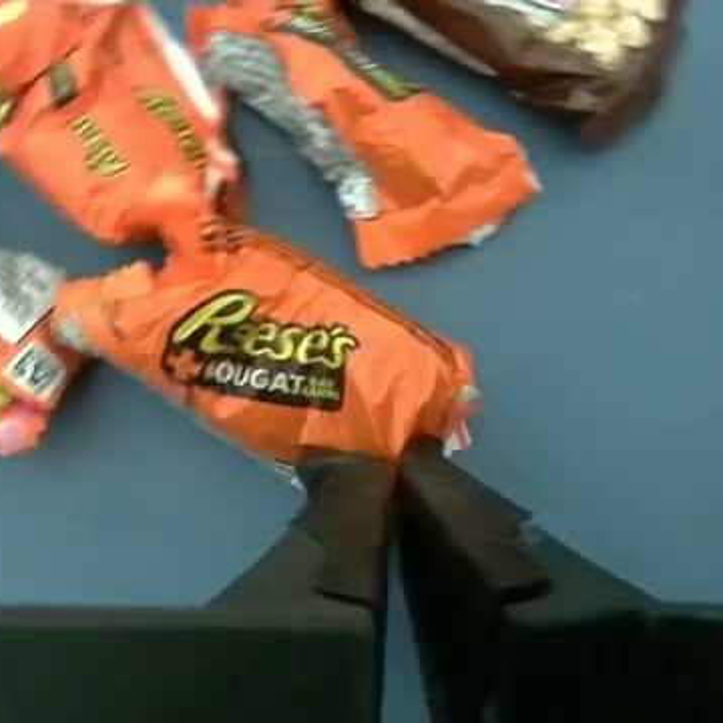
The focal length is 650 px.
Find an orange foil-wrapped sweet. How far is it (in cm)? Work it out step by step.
Pixel: (304, 368)
Endpoints: (225, 434), (323, 266)
Size in the image = √((323 − 225)² + (434 − 266)²) = 194 px
Real size ≈ 3.2 cm
Distance from the camera = focal length × real size / size in the image = 650 × 3.2 / 194 = 10.7 cm
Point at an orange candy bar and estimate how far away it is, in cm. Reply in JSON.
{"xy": [93, 101], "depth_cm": 11.3}
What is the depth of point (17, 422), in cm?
10.5
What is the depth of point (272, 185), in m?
0.131
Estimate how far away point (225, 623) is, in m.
0.035
